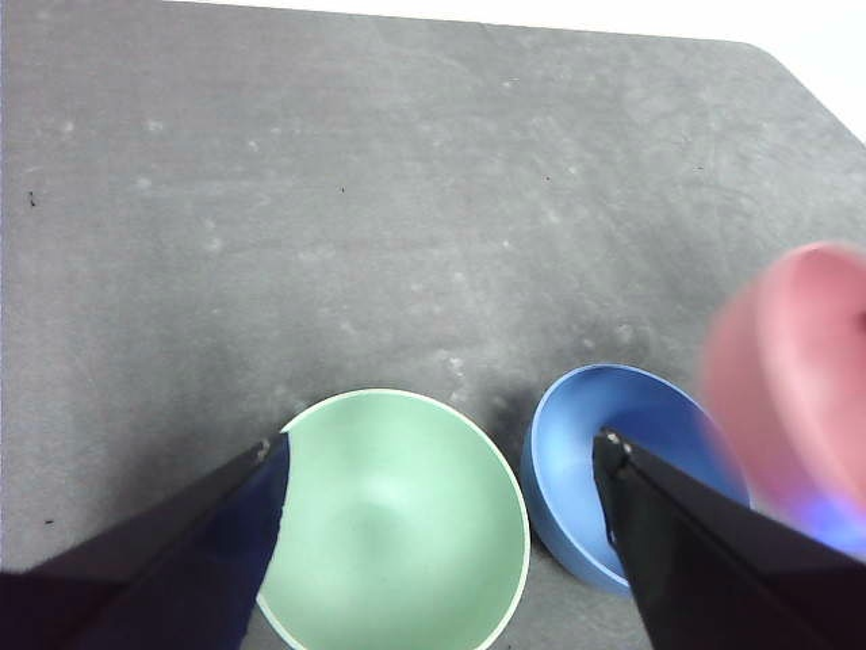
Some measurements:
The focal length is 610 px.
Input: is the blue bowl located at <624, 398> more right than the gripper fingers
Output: yes
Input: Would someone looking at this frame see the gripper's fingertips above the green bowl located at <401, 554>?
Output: yes
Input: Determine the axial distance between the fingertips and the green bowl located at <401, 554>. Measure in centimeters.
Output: about 18.1 centimeters
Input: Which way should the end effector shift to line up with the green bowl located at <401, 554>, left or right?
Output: left
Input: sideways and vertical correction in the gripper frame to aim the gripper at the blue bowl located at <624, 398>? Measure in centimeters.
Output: 12.6 centimeters to the right, 12.7 centimeters down
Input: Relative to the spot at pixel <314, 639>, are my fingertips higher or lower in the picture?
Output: higher
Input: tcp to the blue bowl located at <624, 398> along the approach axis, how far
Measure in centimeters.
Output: about 27.1 centimeters
